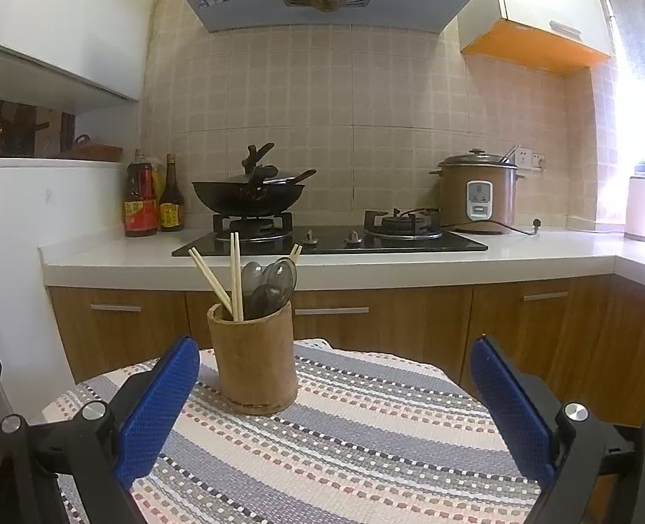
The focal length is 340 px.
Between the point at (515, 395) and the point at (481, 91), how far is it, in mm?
Close to 1385 mm.

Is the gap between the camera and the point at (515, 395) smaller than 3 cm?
No.

